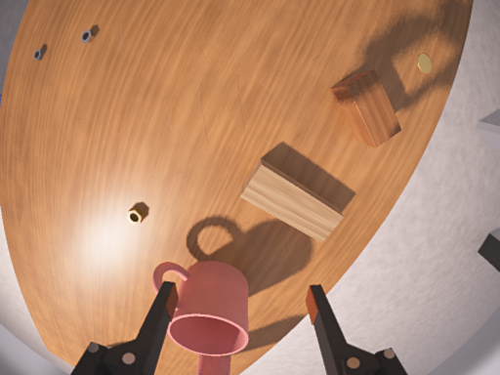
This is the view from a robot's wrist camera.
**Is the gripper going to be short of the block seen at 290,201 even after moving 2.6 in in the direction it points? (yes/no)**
Yes

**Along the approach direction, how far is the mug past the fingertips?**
About 2.6 in

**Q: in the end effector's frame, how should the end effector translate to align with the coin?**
Right by 7.3 in, then up by 5.8 in

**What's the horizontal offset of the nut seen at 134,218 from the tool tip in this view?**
Left by 4.6 in

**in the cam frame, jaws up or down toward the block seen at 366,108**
Up

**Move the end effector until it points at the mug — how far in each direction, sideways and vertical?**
Left by 1.3 in, then down by 3.1 in

